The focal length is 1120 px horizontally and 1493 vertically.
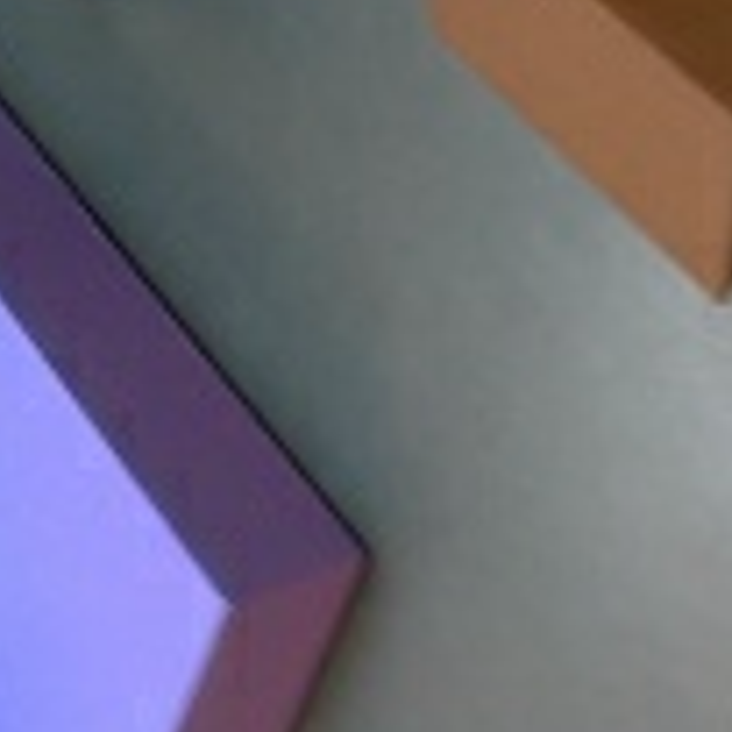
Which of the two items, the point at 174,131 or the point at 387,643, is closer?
the point at 387,643

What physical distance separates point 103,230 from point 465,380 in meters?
0.121

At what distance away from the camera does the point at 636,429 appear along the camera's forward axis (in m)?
0.237

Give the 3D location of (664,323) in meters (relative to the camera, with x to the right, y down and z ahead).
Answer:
(0.064, -0.007, 0.233)

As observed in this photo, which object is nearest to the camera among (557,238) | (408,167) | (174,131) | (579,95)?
(579,95)

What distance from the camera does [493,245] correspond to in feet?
0.838

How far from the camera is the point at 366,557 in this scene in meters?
0.277

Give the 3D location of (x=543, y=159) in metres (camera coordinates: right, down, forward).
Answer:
(0.040, -0.035, 0.248)

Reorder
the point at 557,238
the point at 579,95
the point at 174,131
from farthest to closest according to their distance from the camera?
1. the point at 174,131
2. the point at 557,238
3. the point at 579,95

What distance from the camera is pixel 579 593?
0.246 metres

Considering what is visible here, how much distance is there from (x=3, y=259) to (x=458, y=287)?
0.361ft

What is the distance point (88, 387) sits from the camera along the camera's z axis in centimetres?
26.0

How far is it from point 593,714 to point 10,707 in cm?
13.1

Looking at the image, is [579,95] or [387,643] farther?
[387,643]

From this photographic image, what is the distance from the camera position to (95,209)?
327 mm

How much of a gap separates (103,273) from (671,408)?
15.1 cm

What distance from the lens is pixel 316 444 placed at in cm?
28.5

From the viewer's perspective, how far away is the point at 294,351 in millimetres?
288

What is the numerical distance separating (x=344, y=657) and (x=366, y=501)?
3.0 cm

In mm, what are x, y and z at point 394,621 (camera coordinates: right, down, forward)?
(8, 46, 273)

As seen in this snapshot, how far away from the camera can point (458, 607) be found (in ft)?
0.863

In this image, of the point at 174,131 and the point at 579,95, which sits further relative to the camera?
the point at 174,131

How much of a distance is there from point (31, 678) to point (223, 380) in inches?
2.72
